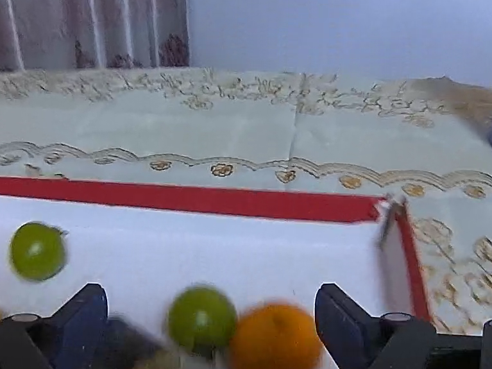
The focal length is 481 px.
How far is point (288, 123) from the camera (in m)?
0.46
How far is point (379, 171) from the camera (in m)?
0.38
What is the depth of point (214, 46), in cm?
126.3
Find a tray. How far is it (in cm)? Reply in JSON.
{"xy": [165, 197], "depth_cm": 30.1}
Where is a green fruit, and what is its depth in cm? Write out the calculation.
Pixel: (202, 320)
Edge pixels: (185, 351), (217, 289)
Apparent size = √((217 - 185)² + (351 - 289)²) = 70 px
Real size ≈ 3.4 cm
Depth = focal length × real size / apparent size = 481 × 3.4 / 70 = 23.4 cm
